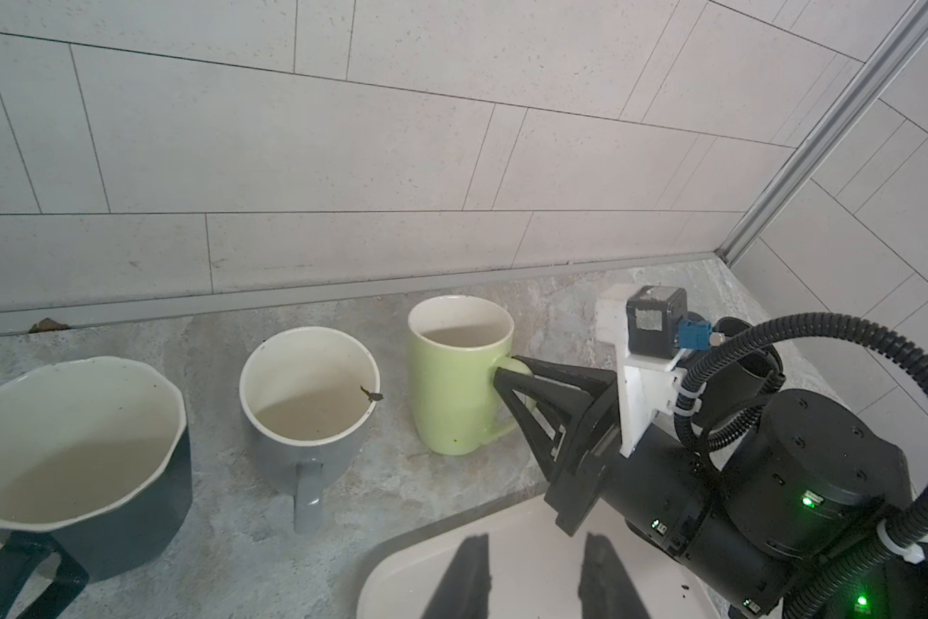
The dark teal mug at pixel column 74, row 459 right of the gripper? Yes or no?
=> no
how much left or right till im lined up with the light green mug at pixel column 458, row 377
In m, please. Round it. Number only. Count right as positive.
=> -0.05
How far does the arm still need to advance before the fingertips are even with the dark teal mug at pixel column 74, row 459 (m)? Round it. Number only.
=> 0.14
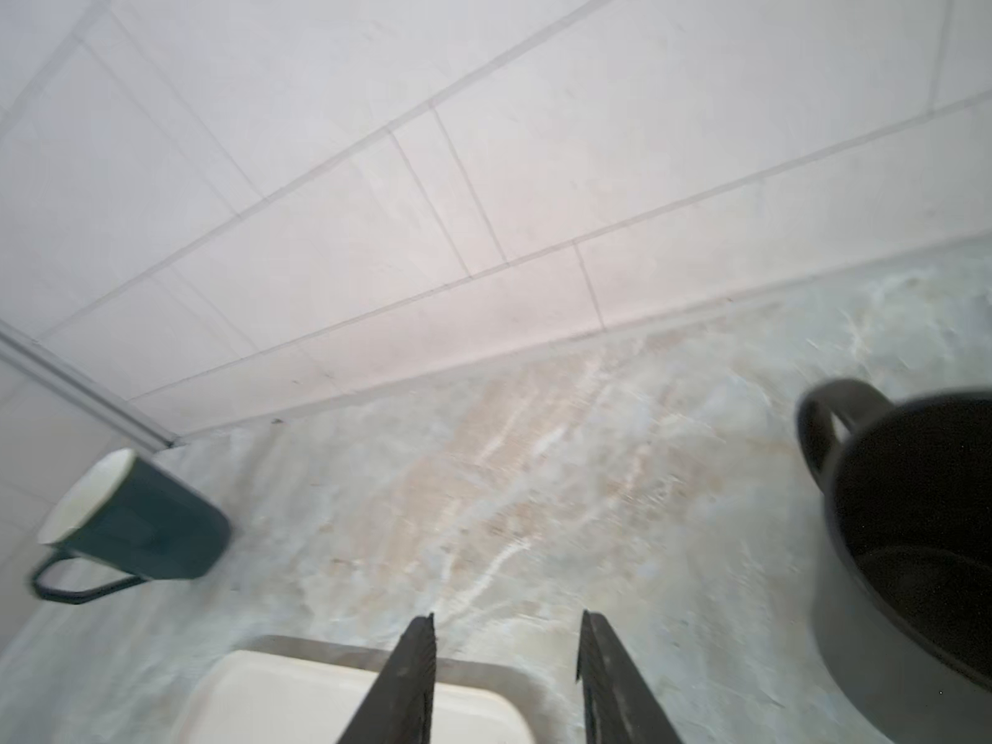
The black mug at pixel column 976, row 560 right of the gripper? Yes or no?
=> yes
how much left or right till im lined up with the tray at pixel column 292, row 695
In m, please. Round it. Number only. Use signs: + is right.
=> -0.14
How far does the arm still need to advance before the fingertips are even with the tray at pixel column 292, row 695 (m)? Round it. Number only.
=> 0.10
